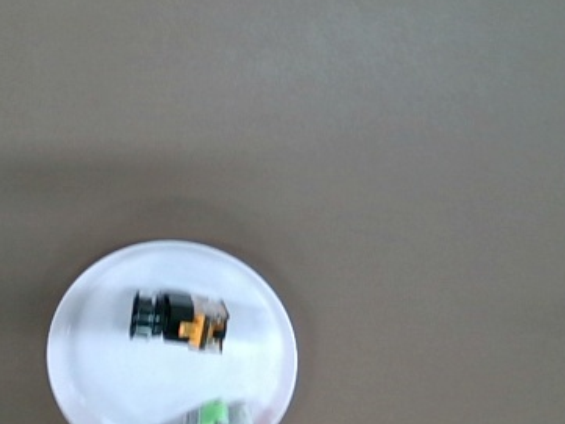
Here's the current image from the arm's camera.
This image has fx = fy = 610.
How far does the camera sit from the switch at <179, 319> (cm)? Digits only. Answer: 40.3
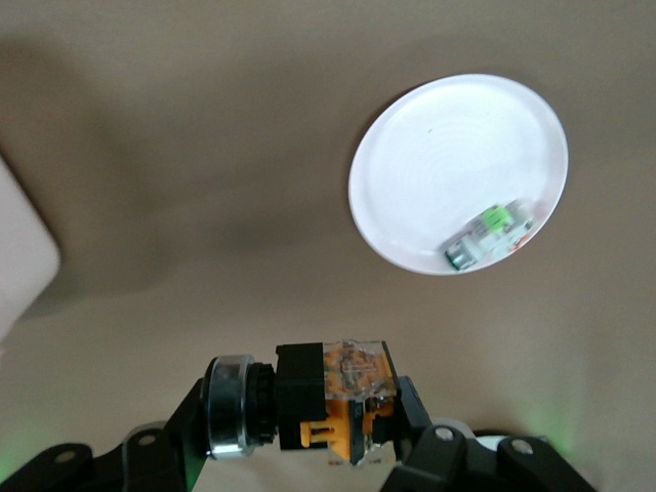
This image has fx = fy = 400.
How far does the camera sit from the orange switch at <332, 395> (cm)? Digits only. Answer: 12.8
